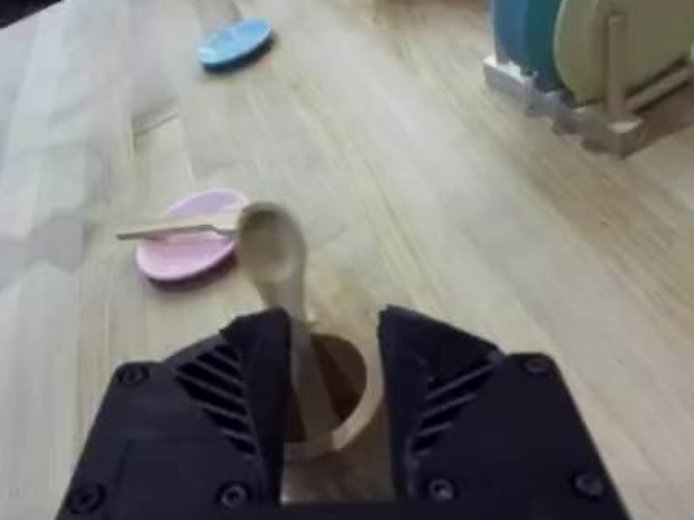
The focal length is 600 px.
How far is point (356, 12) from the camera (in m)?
0.55
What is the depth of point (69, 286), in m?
0.40
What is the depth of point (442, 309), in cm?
28.5
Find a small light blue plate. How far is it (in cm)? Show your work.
Position in the image: (233, 43)
Opposite edges: (200, 61), (270, 26)
Apparent size = √((270 - 200)² + (61 - 26)²) = 78 px
Real size ≈ 7.5 cm
Depth = focal length · real size / apparent size = 600 · 7.5 / 78 = 57.7 cm
